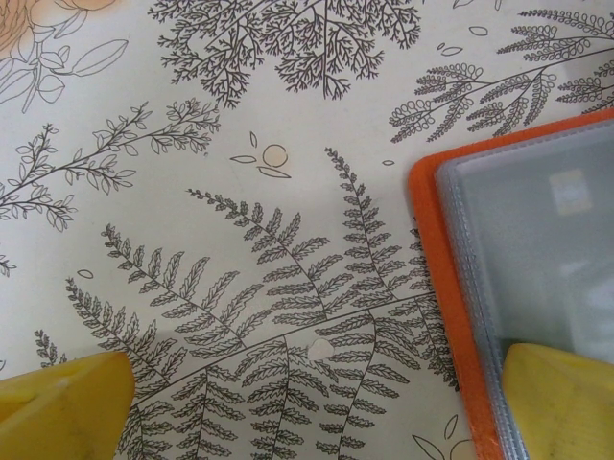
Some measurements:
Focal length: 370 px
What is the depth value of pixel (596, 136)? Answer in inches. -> It's about 3.9in away.
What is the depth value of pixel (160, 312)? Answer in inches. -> It's about 4.3in away.
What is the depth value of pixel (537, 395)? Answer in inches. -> It's about 3.2in away.
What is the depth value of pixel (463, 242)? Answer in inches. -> It's about 4.0in away.
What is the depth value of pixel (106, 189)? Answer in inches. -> It's about 4.6in away.
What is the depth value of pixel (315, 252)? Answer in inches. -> It's about 4.3in away.
